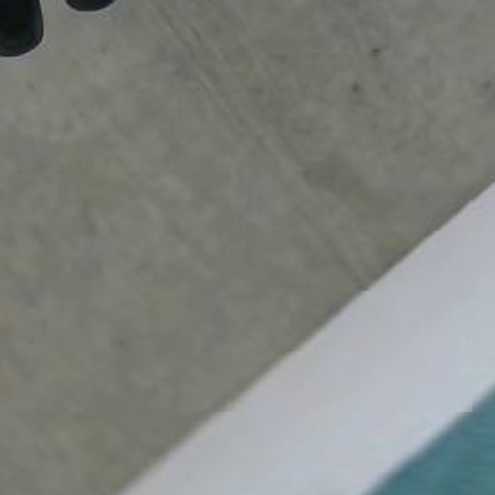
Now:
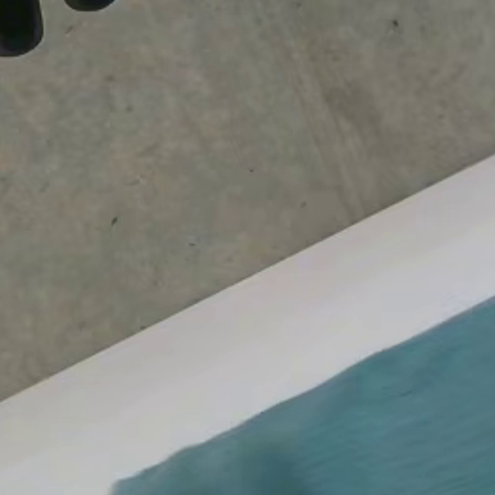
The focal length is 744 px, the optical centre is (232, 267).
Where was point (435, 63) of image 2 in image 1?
[404, 117]
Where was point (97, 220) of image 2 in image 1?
[104, 348]
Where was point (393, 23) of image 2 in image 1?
[354, 88]
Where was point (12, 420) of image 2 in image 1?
out of view
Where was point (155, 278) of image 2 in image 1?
[176, 393]
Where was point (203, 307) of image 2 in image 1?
[231, 412]
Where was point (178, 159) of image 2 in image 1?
[173, 268]
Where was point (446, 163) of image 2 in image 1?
[439, 211]
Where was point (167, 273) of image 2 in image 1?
[186, 385]
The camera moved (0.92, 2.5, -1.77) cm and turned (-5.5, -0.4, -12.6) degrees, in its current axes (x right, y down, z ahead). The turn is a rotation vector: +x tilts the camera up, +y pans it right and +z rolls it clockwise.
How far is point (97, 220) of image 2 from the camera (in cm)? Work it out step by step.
Same point in image 1: (104, 348)
Lens distortion: small
With the camera's turn undone = (104, 348) rotated by (5.5, 0.4, 12.6) degrees = (103, 248)
Disparity in y = 248 - 220 = 28 px
Pixels from centre = 248 - 267 = -19 px
Depth = (focal length * move down - pixels from centre * move ahead) / disparity = (744 * 2.5 - (-19) * (-1.77)) / 28 = (1860 - 33.63) / 28 = 1826.37 / 28 = 65.2 cm
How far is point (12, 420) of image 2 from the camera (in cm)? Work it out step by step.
Same point in image 1: out of view, so can't triangulate
Depth by eye ≈ 59.3 cm
